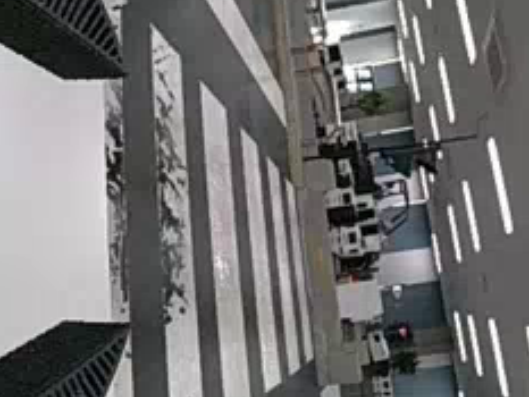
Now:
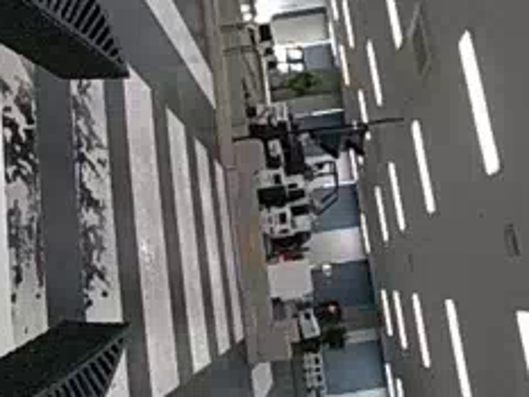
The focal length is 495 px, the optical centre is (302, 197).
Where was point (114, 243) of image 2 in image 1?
[191, 261]
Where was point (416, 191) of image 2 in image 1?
[492, 210]
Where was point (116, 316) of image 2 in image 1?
[194, 333]
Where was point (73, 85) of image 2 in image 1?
[156, 109]
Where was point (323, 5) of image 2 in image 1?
[393, 24]
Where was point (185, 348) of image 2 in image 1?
[256, 366]
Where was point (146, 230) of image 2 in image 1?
[221, 247]
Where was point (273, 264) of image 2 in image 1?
[342, 284]
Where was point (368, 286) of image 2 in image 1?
[440, 309]
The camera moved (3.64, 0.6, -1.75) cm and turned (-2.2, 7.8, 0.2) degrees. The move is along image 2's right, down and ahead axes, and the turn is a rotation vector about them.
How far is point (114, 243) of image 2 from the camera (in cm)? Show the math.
In image 1: (191, 261)
Lens distortion: small
Without the rotation = (191, 261) rotated by (2.2, -7.8, -0.2) degrees = (118, 244)
Parallax in x = 118 − 114 = 4 px, too small to triangulate
Depth ≈ 275.1 cm
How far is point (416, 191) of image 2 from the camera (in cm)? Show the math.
In image 1: (492, 210)
Lens distortion: small
Without the rotation = (492, 210) rotated by (2.2, -7.8, -0.2) degrees = (418, 190)
Parallax in x = 418 − 416 = 2 px, too small to triangulate
Depth ≈ 728.4 cm
